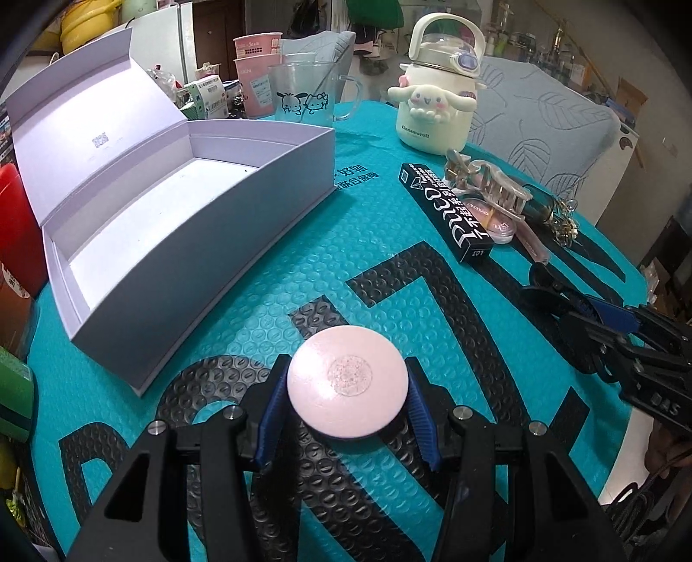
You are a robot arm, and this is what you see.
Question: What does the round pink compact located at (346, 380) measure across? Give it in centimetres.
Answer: 4.8 centimetres

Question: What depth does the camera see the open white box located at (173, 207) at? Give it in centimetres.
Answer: 20.7 centimetres

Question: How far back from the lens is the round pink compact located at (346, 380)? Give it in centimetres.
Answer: 10.1 centimetres

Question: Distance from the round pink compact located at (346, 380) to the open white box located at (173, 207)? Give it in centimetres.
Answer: 22.9 centimetres

